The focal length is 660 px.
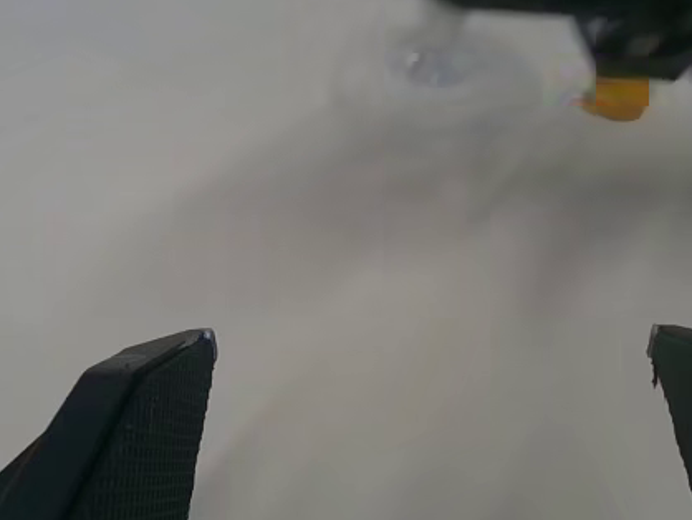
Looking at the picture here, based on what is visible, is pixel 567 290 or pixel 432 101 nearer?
pixel 567 290

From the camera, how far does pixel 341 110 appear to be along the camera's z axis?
0.310 m

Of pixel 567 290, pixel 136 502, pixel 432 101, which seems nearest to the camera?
pixel 136 502

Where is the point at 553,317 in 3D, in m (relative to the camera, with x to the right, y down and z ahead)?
(0.070, 0.019, 0.215)

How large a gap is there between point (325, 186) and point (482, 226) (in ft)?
0.214

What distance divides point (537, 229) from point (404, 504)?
0.133 metres

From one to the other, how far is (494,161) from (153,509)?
0.237m

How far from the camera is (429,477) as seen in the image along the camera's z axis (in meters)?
0.162

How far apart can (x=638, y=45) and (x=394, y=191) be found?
111 mm

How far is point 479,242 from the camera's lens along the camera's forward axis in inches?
9.63

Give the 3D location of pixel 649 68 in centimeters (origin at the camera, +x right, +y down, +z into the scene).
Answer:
(9.0, -5.7, 19.1)

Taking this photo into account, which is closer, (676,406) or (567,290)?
(676,406)

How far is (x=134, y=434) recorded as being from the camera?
0.236 ft

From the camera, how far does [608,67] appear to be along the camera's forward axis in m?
0.197

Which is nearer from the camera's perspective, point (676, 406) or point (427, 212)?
point (676, 406)

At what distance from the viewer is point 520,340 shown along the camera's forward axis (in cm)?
20.6

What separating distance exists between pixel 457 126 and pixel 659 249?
0.107 meters

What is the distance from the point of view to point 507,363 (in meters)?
0.196

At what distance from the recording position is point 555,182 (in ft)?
0.899

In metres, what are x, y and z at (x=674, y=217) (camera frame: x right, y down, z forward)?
(0.133, -0.017, 0.257)

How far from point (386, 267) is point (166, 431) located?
156 millimetres

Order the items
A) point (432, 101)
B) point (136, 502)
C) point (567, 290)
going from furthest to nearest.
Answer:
1. point (432, 101)
2. point (567, 290)
3. point (136, 502)

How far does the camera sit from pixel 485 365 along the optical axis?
19.6cm
